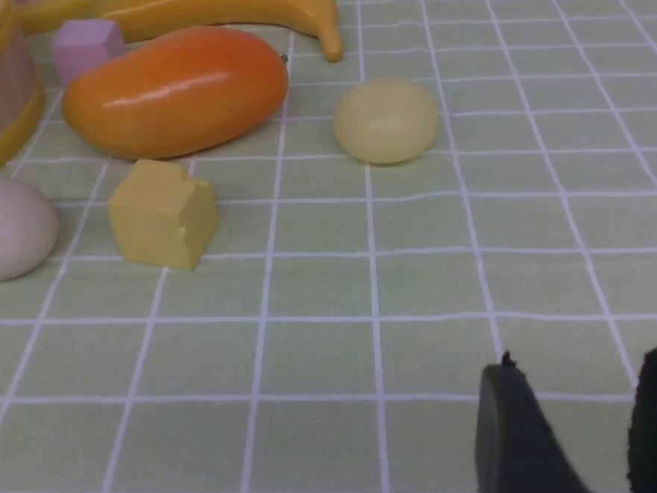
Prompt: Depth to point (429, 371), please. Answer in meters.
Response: Close to 0.269 meters.

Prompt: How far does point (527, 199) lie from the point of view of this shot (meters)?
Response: 0.343 meters, roughly.

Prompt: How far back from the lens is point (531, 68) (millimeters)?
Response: Maybe 437 millimeters.

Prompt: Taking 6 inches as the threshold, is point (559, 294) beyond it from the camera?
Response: yes

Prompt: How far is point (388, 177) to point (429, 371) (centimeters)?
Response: 12.7 centimeters

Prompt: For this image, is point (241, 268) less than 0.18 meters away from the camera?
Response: no

